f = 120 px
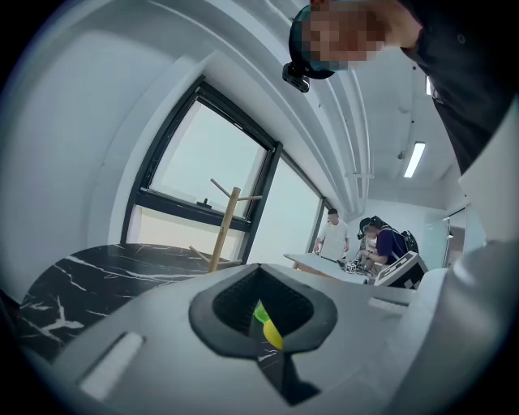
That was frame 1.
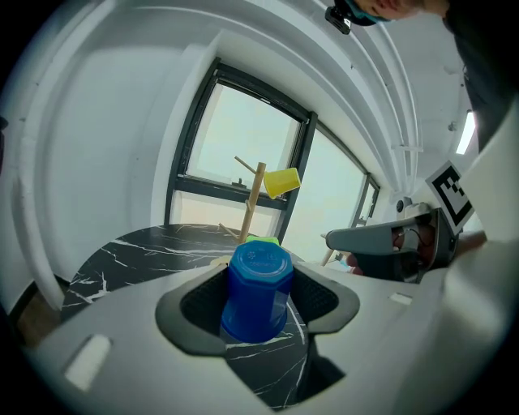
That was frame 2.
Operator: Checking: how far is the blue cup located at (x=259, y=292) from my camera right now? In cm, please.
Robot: 8.3 cm
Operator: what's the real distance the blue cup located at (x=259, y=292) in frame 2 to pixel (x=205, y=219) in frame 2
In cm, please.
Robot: 88.3 cm
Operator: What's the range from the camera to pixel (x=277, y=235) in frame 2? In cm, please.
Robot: 108.4 cm
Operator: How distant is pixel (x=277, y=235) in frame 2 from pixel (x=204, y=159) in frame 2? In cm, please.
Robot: 86.5 cm
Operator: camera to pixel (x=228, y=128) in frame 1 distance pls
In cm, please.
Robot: 88.9 cm
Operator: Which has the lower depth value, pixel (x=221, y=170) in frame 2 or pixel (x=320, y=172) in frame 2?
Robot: pixel (x=221, y=170) in frame 2
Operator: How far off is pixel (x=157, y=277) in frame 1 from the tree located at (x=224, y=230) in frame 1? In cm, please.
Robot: 27.6 cm
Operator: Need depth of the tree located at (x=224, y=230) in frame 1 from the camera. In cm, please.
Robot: 30.9 cm
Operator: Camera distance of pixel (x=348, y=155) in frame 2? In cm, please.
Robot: 138.9 cm
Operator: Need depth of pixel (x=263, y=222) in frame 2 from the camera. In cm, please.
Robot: 109.2 cm
